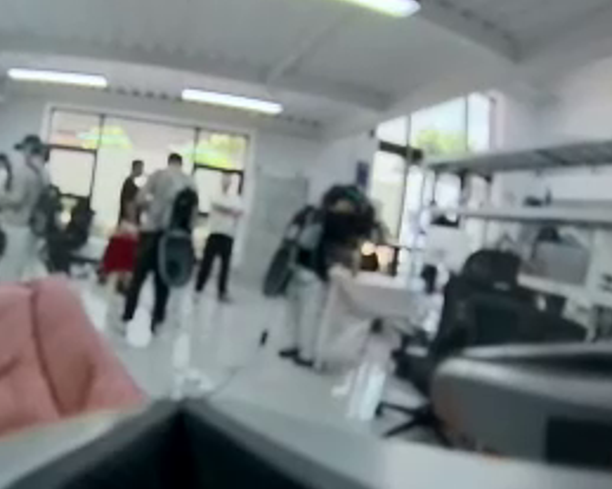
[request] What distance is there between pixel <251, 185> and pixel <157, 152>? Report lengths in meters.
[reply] 1.414 meters.
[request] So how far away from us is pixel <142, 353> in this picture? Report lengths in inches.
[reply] 93.7 inches.
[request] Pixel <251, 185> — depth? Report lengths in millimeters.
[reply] 5003 millimeters.
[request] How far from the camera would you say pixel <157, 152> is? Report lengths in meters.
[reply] 4.309 meters.
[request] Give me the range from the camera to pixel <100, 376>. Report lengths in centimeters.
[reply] 78.7 centimeters.
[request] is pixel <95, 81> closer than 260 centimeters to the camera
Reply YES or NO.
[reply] NO.
